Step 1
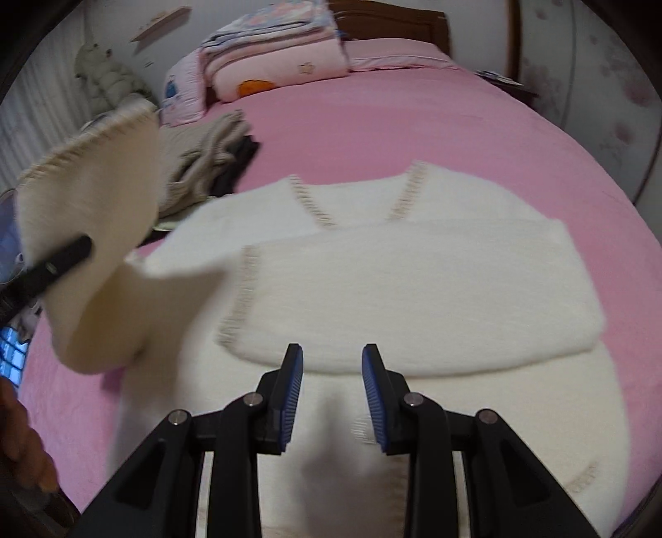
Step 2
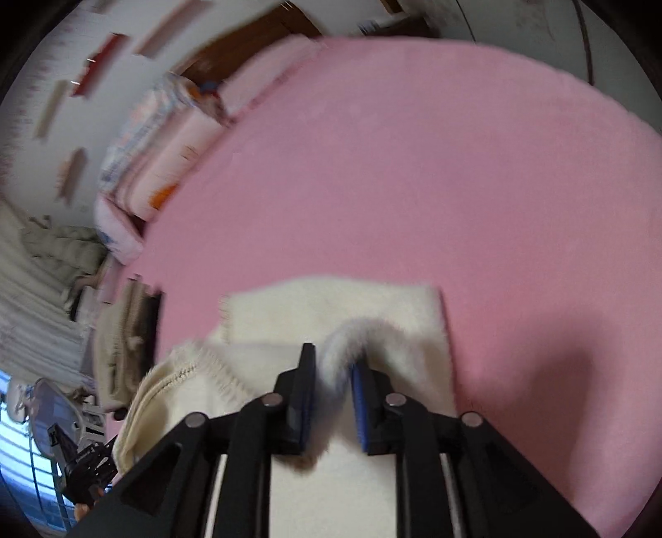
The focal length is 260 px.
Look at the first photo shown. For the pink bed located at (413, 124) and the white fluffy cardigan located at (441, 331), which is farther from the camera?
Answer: pink bed
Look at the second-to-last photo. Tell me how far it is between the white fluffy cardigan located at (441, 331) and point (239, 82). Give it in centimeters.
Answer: 128.0
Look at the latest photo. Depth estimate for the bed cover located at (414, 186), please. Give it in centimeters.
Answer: 24.9
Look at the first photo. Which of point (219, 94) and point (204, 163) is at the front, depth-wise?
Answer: point (204, 163)
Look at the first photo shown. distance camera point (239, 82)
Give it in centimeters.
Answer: 84.1
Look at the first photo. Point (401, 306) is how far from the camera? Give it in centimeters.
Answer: 21.8
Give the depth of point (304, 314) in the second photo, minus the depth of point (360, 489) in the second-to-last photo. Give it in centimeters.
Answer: 10.8
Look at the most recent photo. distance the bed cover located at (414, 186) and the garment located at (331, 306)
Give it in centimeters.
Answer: 15.5
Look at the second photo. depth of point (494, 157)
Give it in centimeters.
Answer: 20.4
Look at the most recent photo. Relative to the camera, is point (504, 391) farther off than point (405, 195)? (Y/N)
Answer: N.
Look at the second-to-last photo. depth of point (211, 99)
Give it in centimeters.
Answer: 92.6
